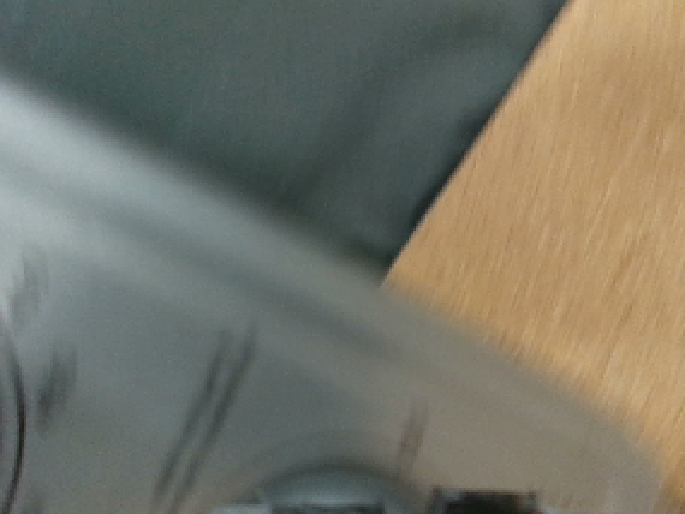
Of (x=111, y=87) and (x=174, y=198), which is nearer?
(x=174, y=198)

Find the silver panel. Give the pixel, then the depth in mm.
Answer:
[159,332], 81 mm

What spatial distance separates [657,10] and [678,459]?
0.166m

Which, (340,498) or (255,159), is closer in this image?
(340,498)

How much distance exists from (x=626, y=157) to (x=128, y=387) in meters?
0.216

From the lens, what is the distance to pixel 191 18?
32.9cm

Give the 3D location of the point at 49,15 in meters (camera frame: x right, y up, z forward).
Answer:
(-0.128, 0.105, 0.322)

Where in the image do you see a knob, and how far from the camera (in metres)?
[332, 483], 0.089 metres

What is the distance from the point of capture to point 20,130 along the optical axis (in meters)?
0.078

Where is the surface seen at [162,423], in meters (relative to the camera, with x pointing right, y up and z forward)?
(-0.020, -0.019, 0.082)

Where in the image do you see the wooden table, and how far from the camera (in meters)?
(604, 236), 0.247 meters

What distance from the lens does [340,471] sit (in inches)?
3.51

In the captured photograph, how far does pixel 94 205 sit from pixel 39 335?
0.015 meters

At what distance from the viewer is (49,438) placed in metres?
0.079

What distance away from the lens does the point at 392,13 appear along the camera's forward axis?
0.338m

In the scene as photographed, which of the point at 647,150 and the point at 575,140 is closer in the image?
the point at 647,150

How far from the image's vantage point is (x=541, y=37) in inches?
13.65

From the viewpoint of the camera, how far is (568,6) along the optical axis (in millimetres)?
339

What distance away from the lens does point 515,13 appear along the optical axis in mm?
341

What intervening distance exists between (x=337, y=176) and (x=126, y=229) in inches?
11.18
